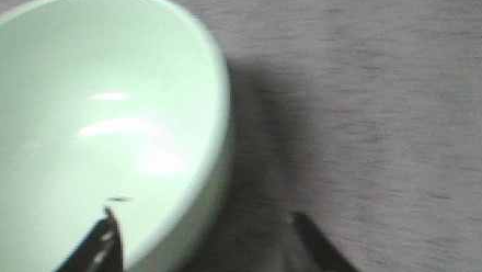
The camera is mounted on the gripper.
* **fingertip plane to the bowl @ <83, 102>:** 0.248 meters
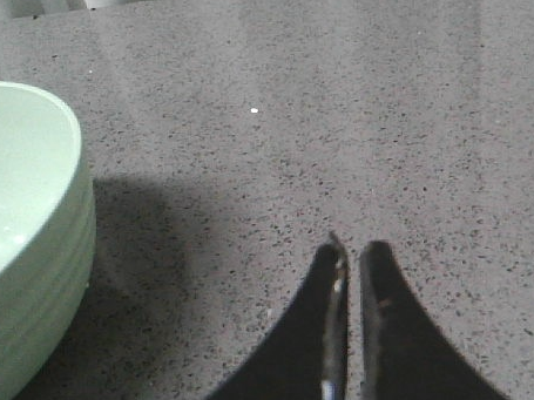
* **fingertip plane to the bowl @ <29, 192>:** 0.183 meters
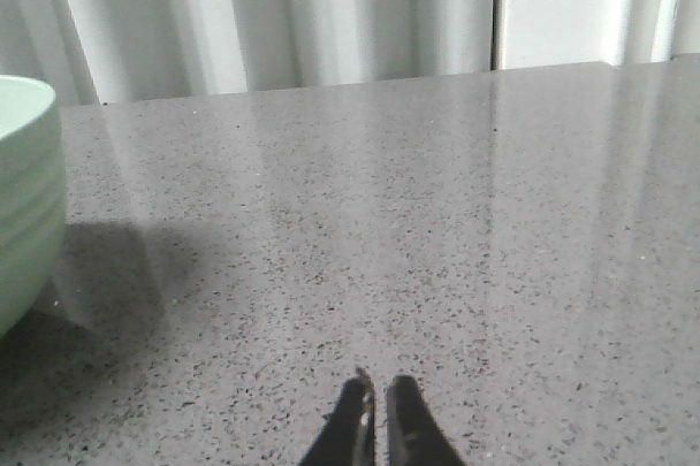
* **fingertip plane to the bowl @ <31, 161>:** 0.097 meters
